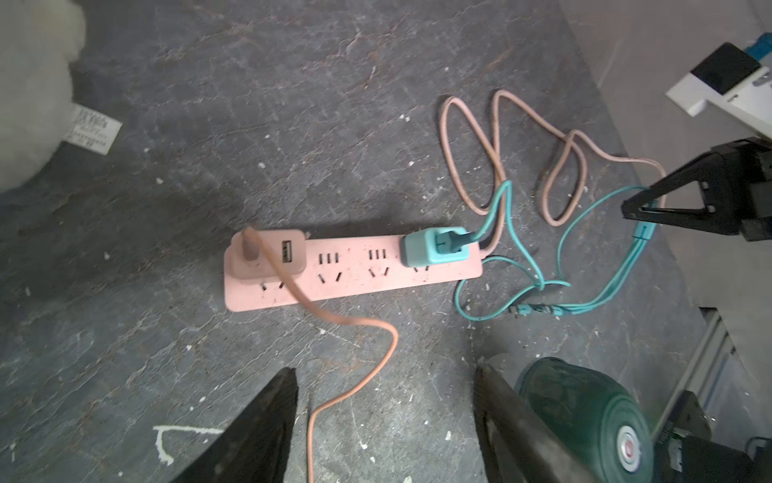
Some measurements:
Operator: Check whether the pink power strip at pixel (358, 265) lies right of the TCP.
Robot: No
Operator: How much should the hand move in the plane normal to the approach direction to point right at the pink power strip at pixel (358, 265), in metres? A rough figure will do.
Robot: Left 0.02 metres, down 0.04 metres
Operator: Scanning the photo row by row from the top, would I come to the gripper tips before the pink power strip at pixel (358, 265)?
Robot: No
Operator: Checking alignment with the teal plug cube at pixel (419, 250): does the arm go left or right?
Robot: Right
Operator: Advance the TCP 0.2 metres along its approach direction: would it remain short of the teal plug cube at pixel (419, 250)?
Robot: No
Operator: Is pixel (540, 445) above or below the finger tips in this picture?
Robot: Below
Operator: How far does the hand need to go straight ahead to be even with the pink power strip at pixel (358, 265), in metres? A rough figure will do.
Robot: 0.12 metres
